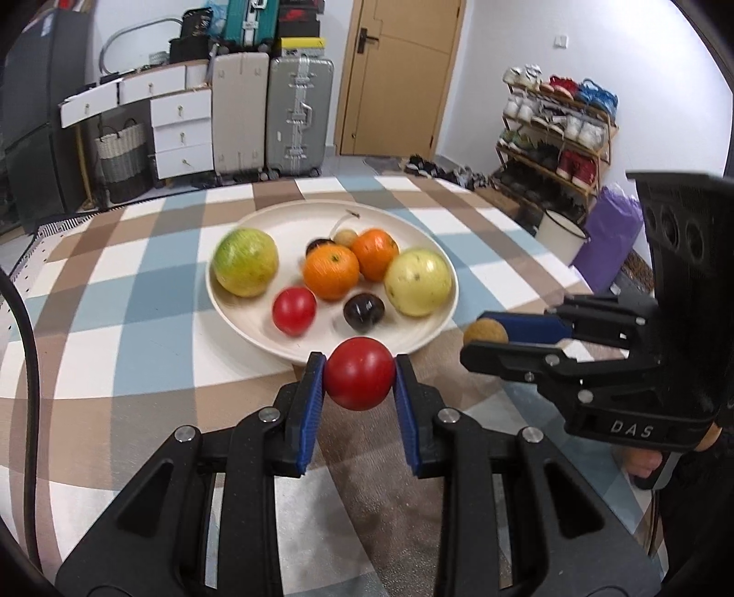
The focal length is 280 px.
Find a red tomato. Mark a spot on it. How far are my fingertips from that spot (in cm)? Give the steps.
Where the fingertips would meet: at (358, 360), depth ≈ 13.1 cm
Red tomato: at (359, 379), depth ≈ 10.0 cm
Ahead = object depth − fingertip depth = 10.0 − 13.1 = -3.1 cm
Right of the fingertips ≈ 0.1 cm
Down from the fingertips ≈ -0.1 cm
Total distance = √(ahead² + right² + down²) = √((-3.1)² + 0.1² + (-0.1)²) = 3.1 cm
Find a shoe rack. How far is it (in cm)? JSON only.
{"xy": [555, 133], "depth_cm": 100.8}
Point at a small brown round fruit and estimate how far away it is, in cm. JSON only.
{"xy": [485, 332], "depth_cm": 14.1}
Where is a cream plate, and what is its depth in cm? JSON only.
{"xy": [404, 331], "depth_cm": 20.1}
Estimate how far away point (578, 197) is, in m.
1.142
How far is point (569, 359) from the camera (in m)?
0.101
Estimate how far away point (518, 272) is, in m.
0.295
